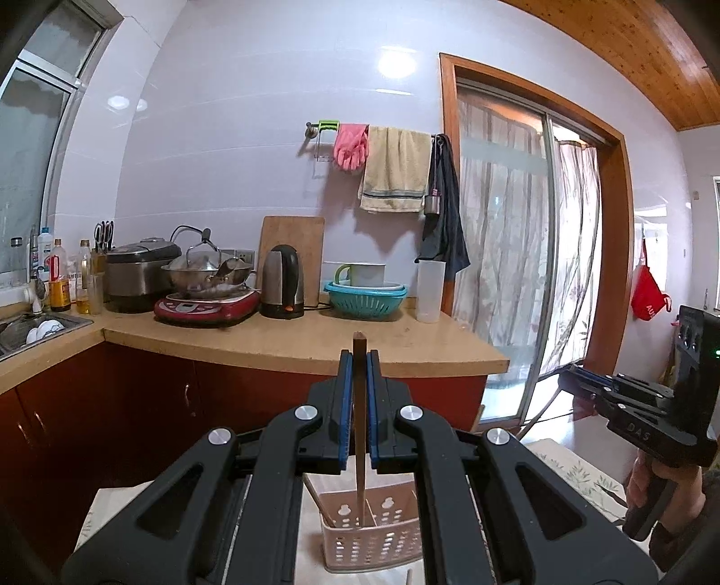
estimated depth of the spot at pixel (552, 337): 152.0 centimeters
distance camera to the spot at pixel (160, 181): 102.1 centimeters
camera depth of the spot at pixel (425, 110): 104.1 centimeters
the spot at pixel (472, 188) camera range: 130.6 centimeters
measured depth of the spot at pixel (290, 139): 103.9 centimeters
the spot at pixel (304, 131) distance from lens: 103.6 centimeters
